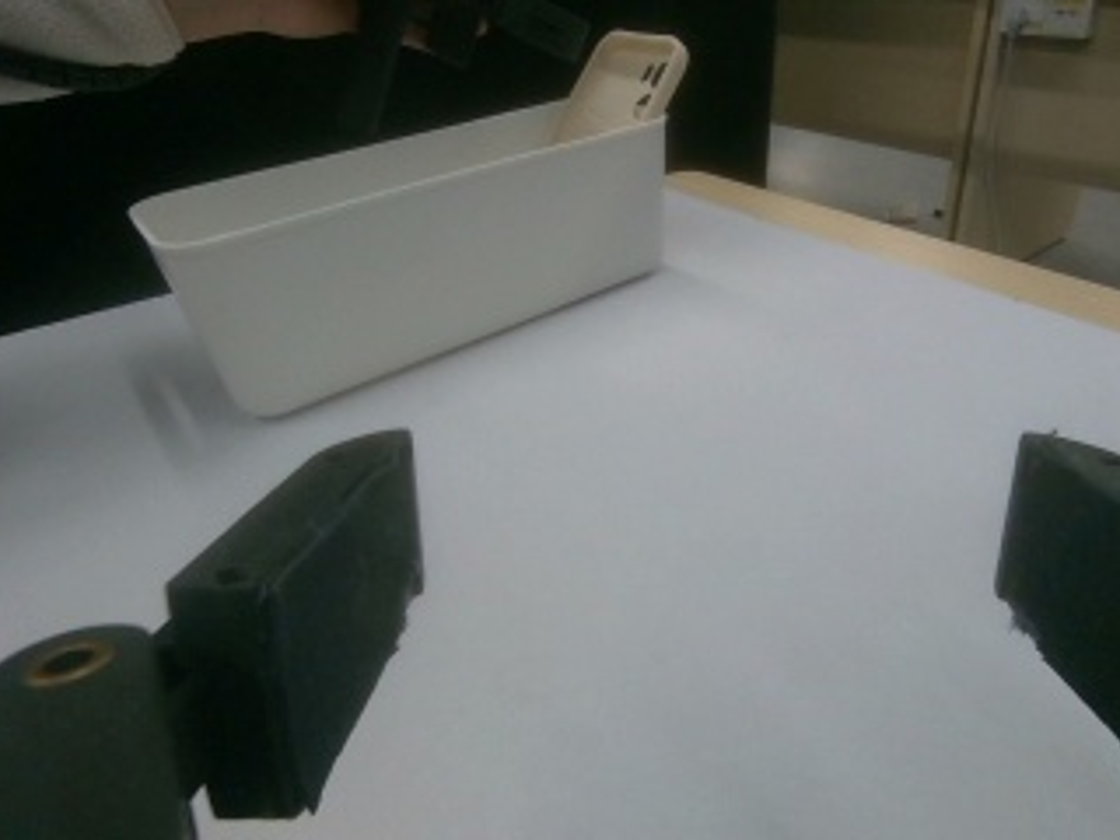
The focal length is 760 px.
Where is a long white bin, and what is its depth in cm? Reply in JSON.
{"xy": [348, 260], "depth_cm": 35.9}
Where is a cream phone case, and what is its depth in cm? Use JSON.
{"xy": [638, 61], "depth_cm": 46.1}
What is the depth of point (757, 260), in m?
0.491
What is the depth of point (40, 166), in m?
0.659
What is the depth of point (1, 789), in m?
0.045
